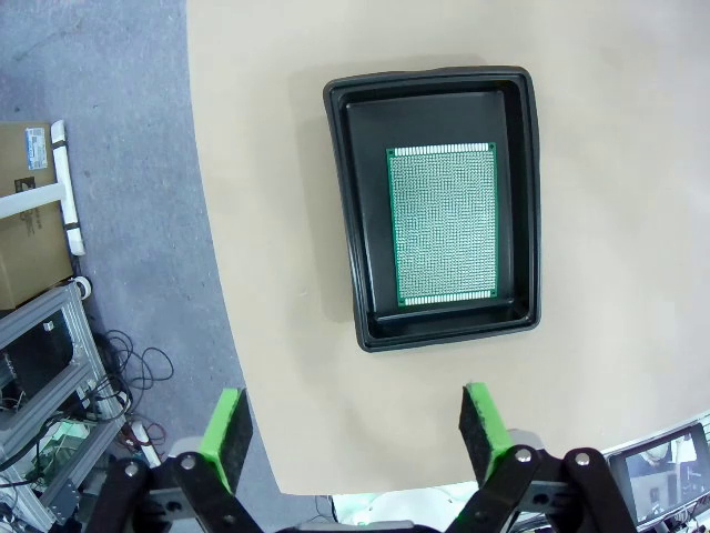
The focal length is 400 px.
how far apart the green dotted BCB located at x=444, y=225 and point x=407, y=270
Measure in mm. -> ~43 millimeters.
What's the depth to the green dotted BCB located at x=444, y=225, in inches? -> ~11.4 inches.
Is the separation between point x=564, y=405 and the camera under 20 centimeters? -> Nope.
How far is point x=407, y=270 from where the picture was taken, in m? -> ~0.300 meters.
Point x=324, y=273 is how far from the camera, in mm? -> ~305 millimeters.
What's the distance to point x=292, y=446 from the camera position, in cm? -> ~36.2 centimeters.
